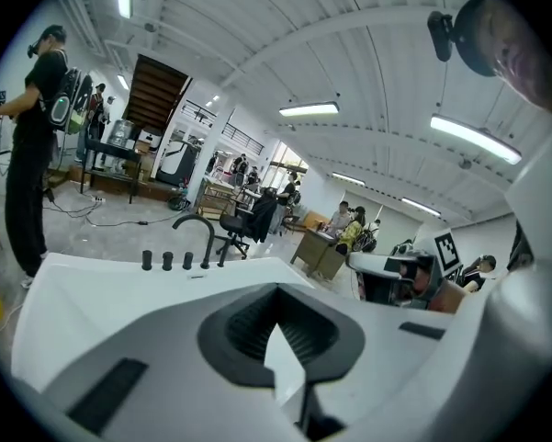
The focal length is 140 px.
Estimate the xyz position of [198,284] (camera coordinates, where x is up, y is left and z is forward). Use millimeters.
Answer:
(-269, 325, 511)

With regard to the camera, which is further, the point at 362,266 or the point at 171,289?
the point at 171,289

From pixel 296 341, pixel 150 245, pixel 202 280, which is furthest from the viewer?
pixel 150 245

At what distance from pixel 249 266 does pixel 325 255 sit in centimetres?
169.1

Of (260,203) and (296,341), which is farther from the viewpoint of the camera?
(260,203)

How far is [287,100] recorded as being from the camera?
208.3 cm

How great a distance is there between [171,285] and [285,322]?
0.543 meters

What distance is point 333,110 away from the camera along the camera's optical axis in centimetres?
158.2

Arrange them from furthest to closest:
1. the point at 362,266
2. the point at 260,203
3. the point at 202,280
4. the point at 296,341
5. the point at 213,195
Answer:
the point at 213,195 > the point at 260,203 > the point at 202,280 > the point at 362,266 > the point at 296,341

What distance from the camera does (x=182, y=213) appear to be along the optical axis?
7.028 ft

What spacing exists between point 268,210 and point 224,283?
1175mm

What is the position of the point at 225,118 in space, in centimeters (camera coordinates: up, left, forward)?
(197.7, 95.6, 220.9)

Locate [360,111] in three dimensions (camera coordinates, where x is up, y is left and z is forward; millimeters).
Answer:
(1721, -1338, 1664)

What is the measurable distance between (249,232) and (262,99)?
2.602m

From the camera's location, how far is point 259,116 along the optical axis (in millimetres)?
2575

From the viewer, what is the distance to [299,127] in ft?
8.896

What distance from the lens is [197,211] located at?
7.890 ft

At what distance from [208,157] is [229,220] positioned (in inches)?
61.06

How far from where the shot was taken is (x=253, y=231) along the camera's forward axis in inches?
68.92

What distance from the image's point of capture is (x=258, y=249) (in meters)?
2.258

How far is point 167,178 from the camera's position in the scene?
224.6 cm

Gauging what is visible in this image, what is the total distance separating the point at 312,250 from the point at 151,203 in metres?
2.856

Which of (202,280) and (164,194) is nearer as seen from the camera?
(202,280)
